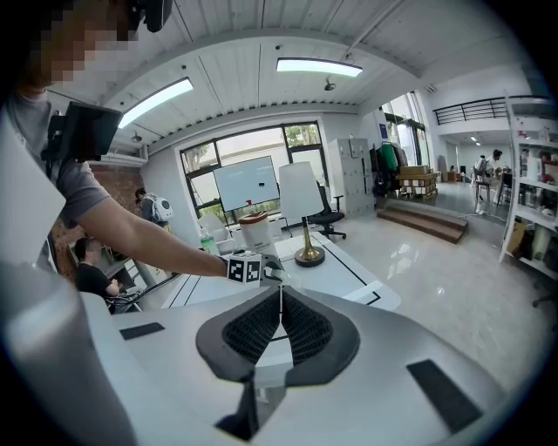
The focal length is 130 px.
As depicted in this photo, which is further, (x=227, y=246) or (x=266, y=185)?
(x=266, y=185)

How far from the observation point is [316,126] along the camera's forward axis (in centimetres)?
294.5

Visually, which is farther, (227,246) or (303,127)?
(303,127)

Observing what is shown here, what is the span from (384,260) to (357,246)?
0.495 metres

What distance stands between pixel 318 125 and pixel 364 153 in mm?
1345

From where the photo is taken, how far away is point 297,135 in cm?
296.7

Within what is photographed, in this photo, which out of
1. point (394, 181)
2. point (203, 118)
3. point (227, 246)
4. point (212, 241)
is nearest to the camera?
point (212, 241)

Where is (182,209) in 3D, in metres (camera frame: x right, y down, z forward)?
(-2.299, -0.289, 2.713)

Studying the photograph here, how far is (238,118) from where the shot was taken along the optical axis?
233.2 cm

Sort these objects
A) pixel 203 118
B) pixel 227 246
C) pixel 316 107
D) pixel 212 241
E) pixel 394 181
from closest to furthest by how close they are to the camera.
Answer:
pixel 212 241 → pixel 227 246 → pixel 203 118 → pixel 316 107 → pixel 394 181

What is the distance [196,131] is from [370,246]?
3.995 m

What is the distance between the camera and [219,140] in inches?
106.84

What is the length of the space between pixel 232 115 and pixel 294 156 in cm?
172.5

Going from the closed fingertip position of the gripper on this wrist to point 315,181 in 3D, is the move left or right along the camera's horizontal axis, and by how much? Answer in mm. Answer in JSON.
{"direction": "right", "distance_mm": 127}

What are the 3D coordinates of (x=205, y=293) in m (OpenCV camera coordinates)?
(-0.302, 0.293, 0.458)

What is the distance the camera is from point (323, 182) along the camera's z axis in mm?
2701

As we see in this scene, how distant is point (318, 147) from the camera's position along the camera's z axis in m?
3.090

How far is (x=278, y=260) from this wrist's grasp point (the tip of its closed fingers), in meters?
0.315

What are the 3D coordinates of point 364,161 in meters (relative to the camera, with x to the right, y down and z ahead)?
(2.019, -1.422, 2.634)

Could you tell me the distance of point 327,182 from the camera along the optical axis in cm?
327.5

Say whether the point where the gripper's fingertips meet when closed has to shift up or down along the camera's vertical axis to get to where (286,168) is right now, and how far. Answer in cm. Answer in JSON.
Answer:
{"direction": "up", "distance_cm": 22.9}

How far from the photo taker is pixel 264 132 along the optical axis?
9.308ft

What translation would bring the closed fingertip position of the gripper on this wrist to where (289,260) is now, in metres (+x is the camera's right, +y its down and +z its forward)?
(0.050, 0.119, 0.467)

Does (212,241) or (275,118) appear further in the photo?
(275,118)

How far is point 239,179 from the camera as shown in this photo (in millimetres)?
2484

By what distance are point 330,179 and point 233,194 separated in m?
2.389

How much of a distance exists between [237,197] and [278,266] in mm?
2396
